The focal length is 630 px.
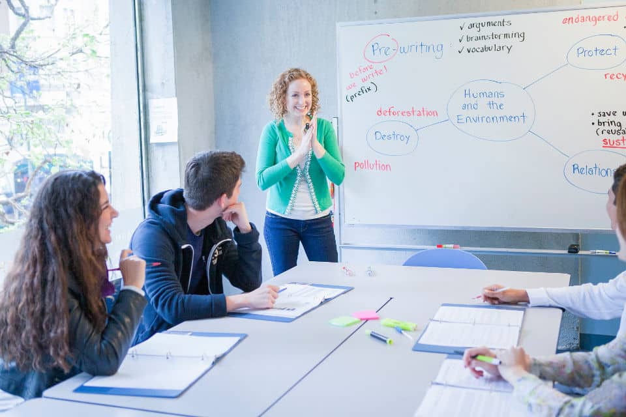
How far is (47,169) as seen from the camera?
315 cm

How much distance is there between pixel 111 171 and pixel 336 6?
171 cm

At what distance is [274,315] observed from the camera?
190 centimetres

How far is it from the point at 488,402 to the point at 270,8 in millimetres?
3366

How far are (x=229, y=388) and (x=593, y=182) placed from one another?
2.53 metres

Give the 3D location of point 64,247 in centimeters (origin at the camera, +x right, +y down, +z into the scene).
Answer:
(-58, 9, 146)

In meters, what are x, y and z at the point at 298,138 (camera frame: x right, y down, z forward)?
(-0.07, -0.36, 3.20)

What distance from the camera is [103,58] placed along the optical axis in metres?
3.60

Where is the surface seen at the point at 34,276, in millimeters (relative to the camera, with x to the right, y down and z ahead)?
(-632, 154, 1418)

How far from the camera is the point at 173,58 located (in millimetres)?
3842

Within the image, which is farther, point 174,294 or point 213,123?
point 213,123

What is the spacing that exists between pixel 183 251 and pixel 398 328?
2.56 ft

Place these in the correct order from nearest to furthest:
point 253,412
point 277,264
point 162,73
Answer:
point 253,412
point 277,264
point 162,73

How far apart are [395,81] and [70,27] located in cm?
178

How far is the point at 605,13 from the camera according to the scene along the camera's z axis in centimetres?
314

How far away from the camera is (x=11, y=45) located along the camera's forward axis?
9.61 feet

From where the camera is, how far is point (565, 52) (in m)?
3.23

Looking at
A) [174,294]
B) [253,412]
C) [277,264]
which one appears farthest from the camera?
[277,264]

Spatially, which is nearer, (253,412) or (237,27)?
(253,412)

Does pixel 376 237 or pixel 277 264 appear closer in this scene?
pixel 277 264

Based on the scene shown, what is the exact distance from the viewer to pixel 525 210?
3.35 meters

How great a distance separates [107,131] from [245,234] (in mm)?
1682

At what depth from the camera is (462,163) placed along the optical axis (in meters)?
3.45
